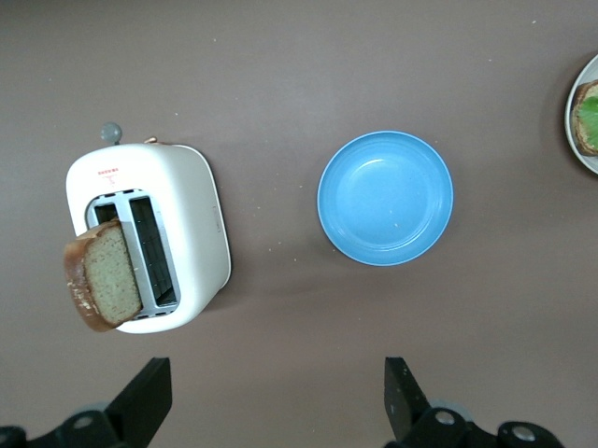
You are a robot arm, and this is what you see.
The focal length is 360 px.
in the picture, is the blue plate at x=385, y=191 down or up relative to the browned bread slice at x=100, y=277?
up
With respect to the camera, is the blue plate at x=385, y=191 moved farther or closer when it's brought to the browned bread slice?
closer
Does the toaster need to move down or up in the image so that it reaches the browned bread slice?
down
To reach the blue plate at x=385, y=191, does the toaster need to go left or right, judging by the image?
right
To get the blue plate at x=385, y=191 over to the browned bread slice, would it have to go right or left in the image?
left
